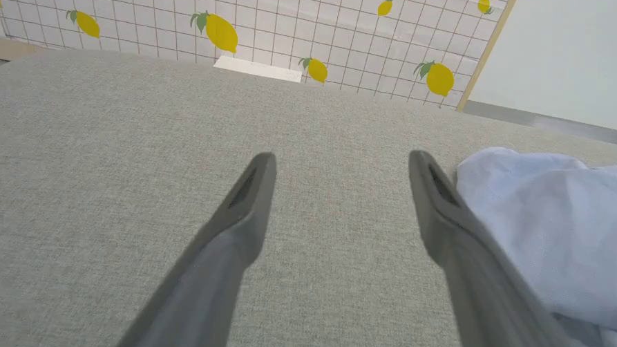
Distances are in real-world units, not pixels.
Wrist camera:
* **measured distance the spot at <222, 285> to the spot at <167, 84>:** 0.31 m
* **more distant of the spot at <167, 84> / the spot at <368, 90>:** the spot at <368, 90>
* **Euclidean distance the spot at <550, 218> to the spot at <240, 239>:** 0.20 m
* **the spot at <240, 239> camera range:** 0.08 m
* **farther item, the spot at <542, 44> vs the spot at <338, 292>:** the spot at <542, 44>
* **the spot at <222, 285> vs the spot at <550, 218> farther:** the spot at <550, 218>
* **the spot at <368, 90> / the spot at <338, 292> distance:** 0.79 m
